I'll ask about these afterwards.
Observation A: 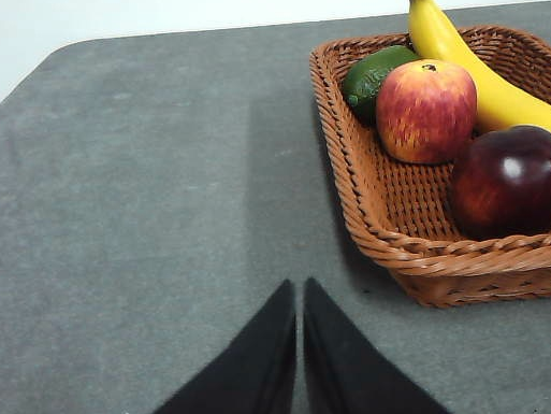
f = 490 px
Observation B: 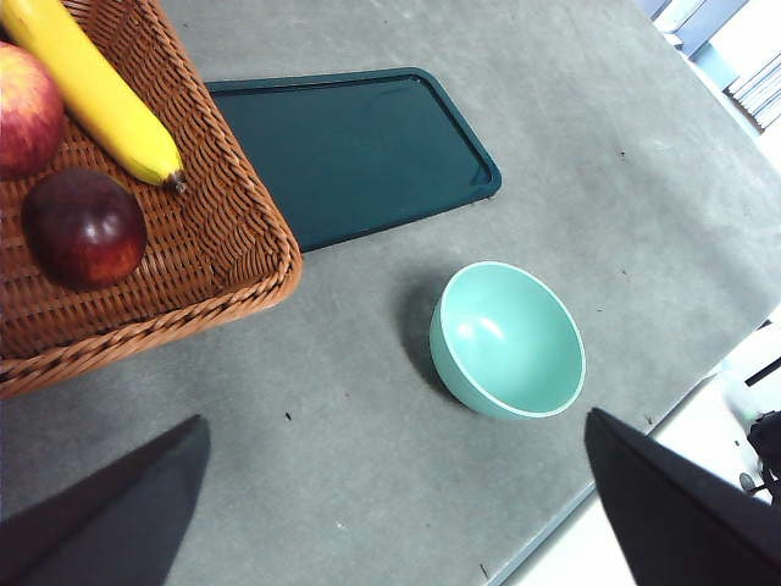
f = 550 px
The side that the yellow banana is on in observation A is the right.
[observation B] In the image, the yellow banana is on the left.
